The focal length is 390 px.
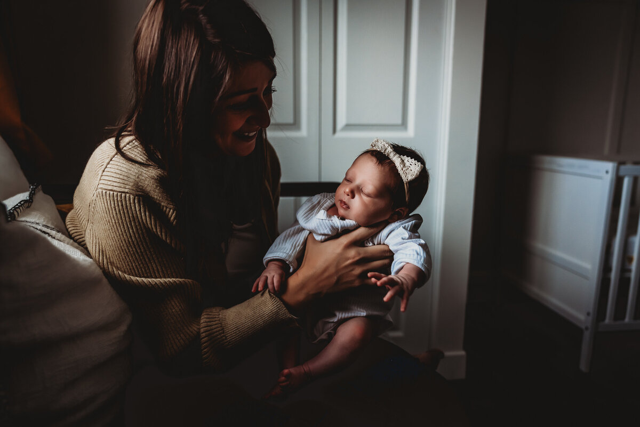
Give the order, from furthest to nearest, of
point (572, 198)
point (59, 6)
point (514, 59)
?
point (514, 59) → point (572, 198) → point (59, 6)

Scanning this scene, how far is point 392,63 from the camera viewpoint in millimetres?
753

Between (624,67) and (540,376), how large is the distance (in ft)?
5.05

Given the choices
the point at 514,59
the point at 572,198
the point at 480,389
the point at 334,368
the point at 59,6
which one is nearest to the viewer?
the point at 334,368

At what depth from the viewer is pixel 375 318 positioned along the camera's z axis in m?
0.56

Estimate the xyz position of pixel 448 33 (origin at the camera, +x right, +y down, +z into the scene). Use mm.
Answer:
(311, -437, 940)

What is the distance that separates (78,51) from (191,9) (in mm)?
694

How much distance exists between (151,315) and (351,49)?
52 cm

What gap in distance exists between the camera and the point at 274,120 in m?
0.86

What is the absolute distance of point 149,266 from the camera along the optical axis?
501 millimetres

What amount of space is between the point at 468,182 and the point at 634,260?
74 centimetres

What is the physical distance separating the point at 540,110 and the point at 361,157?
1742 mm

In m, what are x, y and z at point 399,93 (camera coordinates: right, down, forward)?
(0.15, -0.23, 0.75)

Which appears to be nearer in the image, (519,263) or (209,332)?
(209,332)

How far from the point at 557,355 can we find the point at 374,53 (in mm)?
1316

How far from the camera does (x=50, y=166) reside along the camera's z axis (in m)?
0.99

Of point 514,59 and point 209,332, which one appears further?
point 514,59

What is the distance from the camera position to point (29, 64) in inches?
36.6

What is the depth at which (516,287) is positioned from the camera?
1926 mm

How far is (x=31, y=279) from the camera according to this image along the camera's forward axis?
0.36 m

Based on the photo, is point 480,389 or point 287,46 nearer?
point 287,46

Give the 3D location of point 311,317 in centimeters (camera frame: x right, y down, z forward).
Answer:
(-1, 16, 59)

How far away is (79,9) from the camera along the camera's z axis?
922 millimetres
